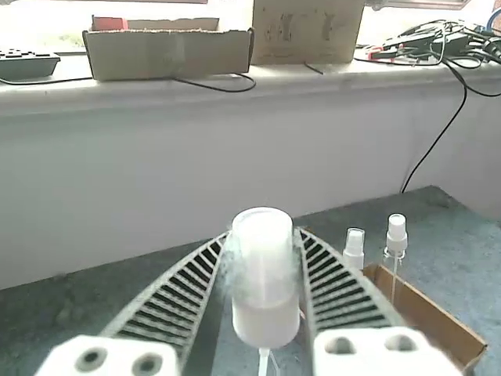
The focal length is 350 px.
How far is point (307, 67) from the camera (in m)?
0.54
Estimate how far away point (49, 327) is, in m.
0.43
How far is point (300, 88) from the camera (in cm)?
51.7
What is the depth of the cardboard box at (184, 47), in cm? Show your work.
Real size ≈ 17.7 cm
Edges: (86, 51), (252, 45)
Apparent size = √((252 − 86)² + (51 − 45)²) = 166 px
Distance from the camera = focal length × real size / apparent size = 350 × 17.7 / 166 = 37.3 cm
